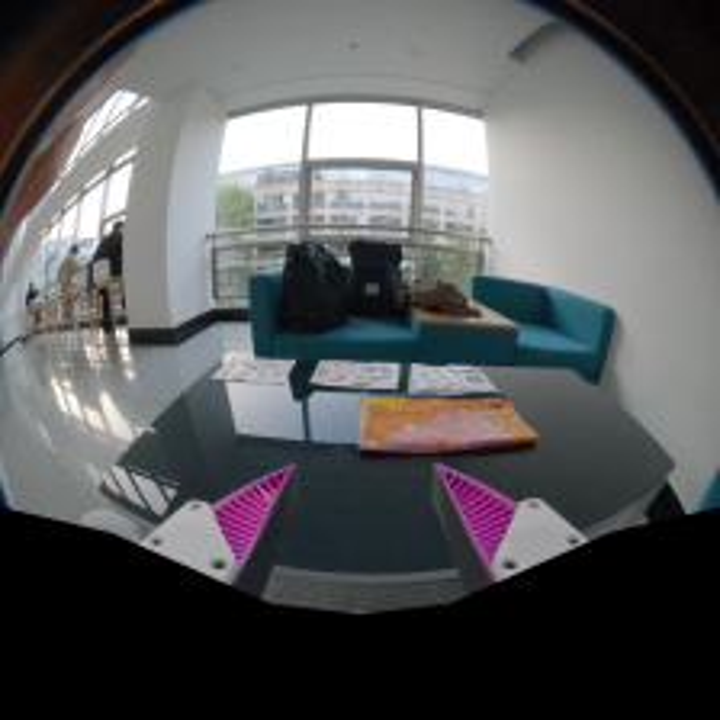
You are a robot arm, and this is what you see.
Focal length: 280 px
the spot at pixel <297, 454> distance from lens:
0.43 metres.
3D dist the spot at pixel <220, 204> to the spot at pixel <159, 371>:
2.19 metres.
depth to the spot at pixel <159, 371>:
1.74 metres.
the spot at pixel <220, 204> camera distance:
2.70 metres.
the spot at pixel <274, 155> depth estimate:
2.48 metres.
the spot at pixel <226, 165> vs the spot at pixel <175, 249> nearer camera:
The spot at pixel <175, 249>.
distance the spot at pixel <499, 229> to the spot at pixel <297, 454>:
2.80 metres.
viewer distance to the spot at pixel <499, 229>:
2.32 metres.
